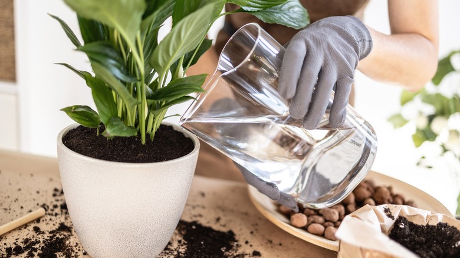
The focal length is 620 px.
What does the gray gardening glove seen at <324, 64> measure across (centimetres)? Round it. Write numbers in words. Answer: Eight centimetres.
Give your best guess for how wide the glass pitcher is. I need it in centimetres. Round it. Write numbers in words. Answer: Thirteen centimetres.
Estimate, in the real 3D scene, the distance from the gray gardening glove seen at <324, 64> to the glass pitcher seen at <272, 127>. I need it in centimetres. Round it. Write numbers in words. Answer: Nine centimetres.
